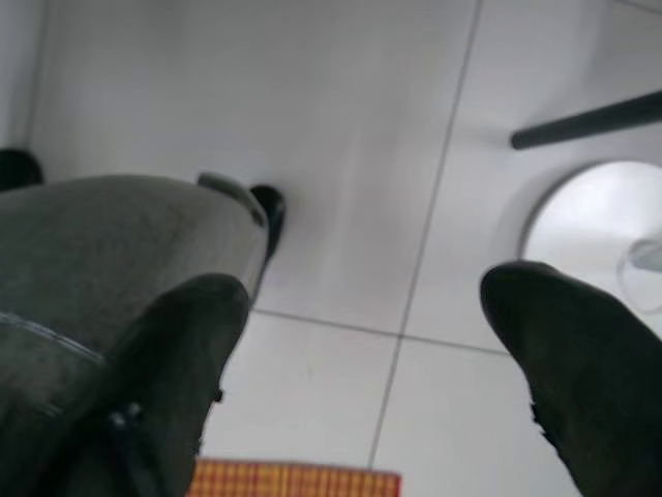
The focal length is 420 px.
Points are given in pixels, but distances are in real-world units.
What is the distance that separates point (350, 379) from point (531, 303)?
23.68 inches

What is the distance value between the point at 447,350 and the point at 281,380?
26.6 cm

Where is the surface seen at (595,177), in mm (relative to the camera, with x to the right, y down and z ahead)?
(380, -91, 588)

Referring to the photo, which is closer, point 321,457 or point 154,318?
point 154,318

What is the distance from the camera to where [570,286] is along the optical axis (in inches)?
3.09

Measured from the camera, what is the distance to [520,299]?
0.09 meters

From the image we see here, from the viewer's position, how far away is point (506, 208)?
0.61m

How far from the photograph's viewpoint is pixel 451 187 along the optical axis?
2.003 ft

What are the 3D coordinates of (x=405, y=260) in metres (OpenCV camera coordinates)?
(0.114, 0.027, 0.613)

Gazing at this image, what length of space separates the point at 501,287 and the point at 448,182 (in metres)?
0.54

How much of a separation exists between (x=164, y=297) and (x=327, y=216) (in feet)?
1.72

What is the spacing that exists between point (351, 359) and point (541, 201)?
1.234 ft

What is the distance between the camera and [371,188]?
604 millimetres

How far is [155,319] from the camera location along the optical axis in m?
0.07

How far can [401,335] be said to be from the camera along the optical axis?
0.64 meters

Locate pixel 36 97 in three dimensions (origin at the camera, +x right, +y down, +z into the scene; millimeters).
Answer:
(-388, -191, 553)

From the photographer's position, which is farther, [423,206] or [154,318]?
[423,206]

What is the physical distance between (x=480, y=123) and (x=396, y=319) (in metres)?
0.31

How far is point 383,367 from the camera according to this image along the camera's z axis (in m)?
0.65

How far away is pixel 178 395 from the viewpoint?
0.06 meters
